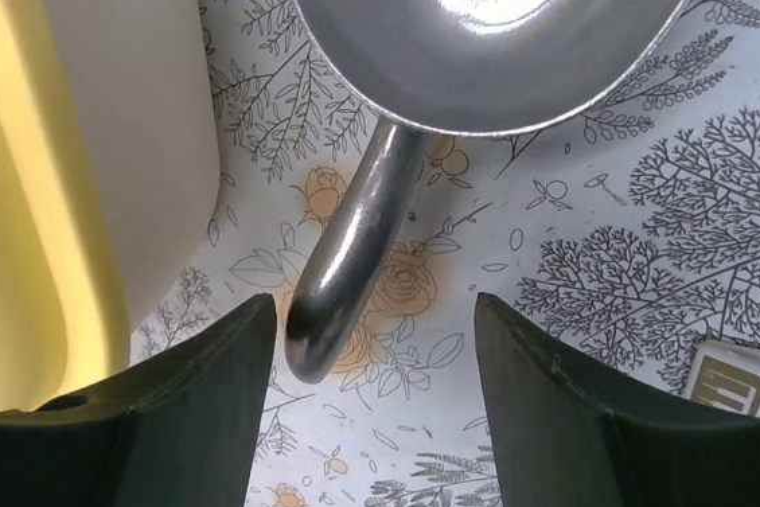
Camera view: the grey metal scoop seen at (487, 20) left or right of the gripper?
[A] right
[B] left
[A]

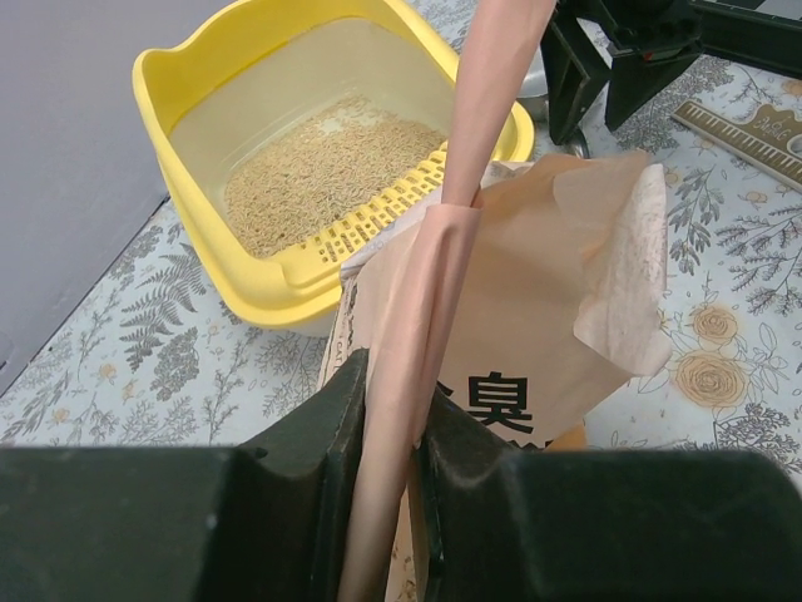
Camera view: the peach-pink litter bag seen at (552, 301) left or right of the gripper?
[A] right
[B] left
[A]

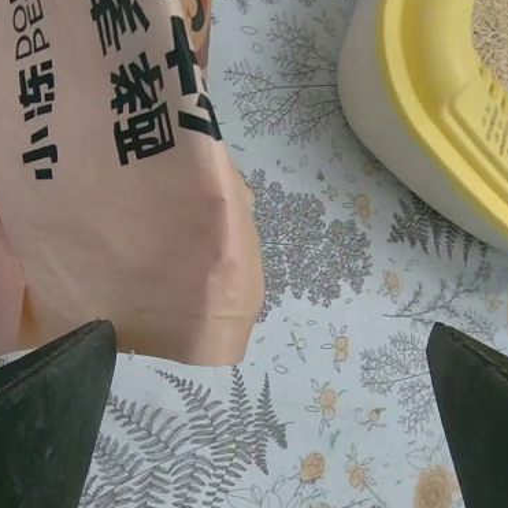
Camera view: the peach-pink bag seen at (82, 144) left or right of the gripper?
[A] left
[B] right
[A]

